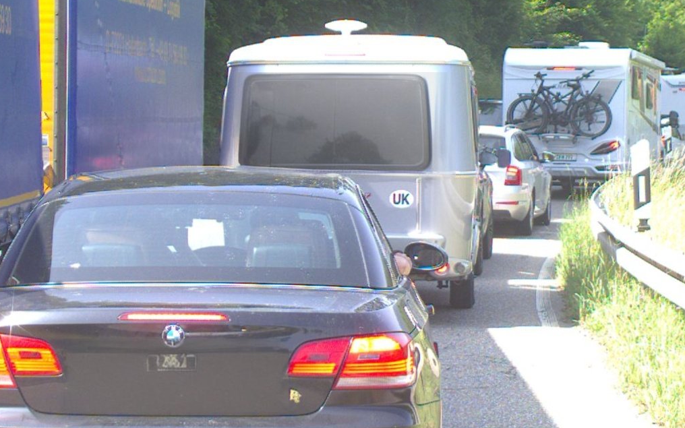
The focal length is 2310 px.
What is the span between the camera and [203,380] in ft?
24.0

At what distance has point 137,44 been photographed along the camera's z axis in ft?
64.9

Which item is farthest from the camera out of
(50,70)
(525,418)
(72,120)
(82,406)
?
(72,120)

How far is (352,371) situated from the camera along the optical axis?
24.1 feet

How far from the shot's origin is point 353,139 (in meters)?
17.4

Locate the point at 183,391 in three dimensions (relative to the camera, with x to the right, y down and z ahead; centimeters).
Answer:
(-51, 56, 736)

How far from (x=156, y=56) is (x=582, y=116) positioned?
2092 centimetres

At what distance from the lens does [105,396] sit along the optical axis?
7.06m

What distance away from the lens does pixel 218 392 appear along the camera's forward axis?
7.43 metres

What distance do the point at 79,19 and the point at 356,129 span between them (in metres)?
2.53

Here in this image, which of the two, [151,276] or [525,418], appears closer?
[151,276]

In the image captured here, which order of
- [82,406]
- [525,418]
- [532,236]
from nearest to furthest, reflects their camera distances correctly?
[82,406] < [525,418] < [532,236]

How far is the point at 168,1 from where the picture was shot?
21.3 meters

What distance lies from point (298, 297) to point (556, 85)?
3437 cm

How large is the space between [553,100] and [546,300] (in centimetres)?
2101

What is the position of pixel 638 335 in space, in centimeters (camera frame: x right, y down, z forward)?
(187, 76, 1462)

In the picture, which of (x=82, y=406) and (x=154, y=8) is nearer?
(x=82, y=406)

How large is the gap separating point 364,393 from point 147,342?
2.31ft

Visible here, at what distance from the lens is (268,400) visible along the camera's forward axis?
744 centimetres

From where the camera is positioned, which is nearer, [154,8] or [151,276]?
[151,276]

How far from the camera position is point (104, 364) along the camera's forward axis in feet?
23.8

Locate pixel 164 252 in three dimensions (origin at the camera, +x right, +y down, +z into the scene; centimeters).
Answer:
(-64, 14, 832)

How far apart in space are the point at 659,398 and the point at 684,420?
4.33ft
